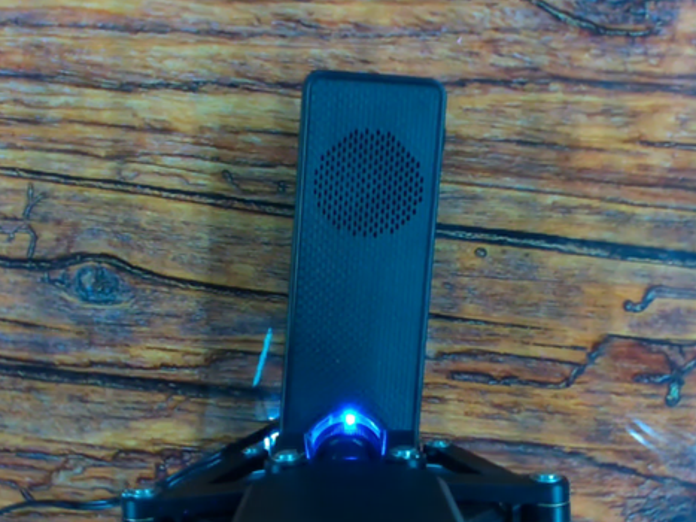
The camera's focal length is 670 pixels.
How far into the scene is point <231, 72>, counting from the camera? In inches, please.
13.0 in
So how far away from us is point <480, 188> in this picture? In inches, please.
13.1 in
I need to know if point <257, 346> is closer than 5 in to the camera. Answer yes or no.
no
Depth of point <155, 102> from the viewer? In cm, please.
33.1 cm
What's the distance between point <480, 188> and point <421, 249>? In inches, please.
2.9 in
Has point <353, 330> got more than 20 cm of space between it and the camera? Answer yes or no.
yes
